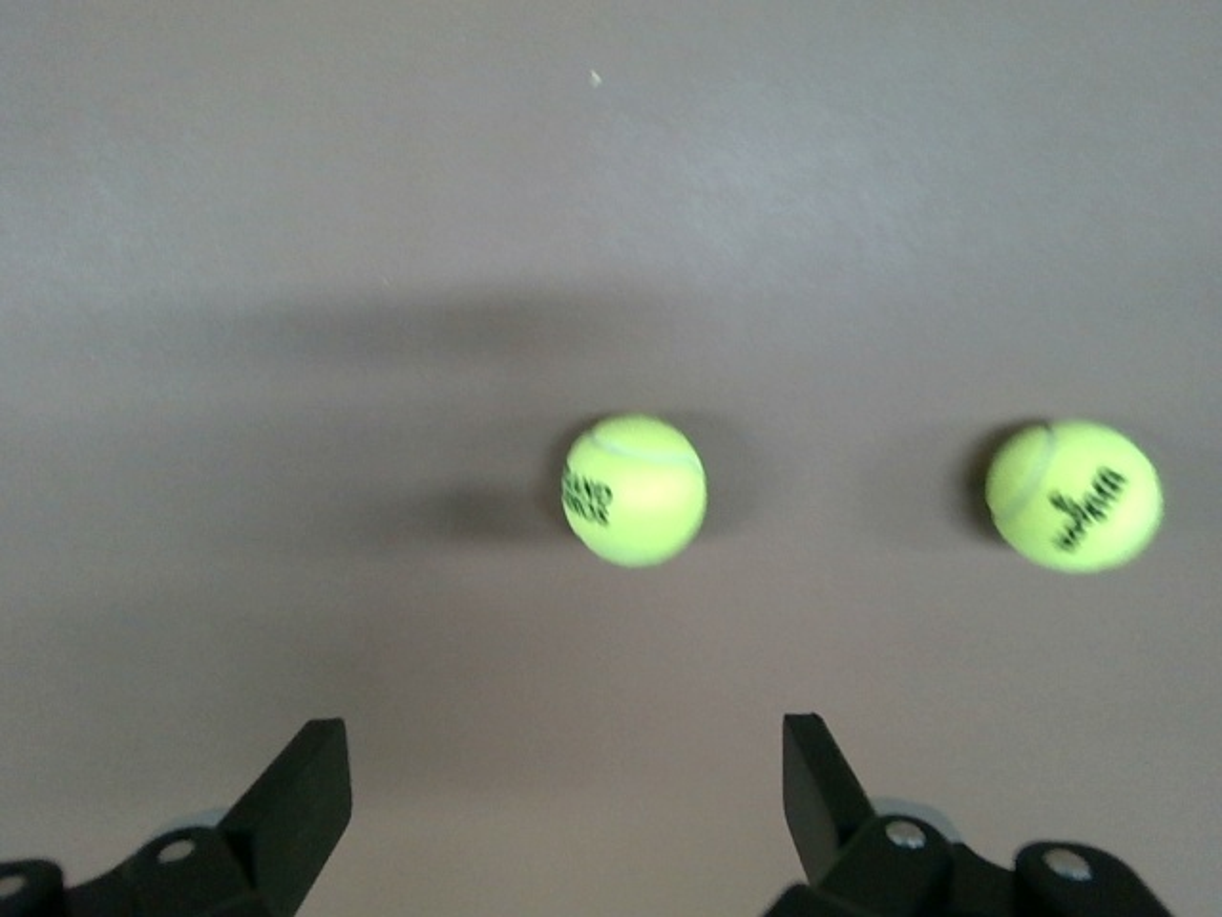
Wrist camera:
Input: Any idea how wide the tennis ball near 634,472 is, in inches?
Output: Somewhere near 2.5 inches.
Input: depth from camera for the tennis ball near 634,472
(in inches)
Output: Its depth is about 12.5 inches.
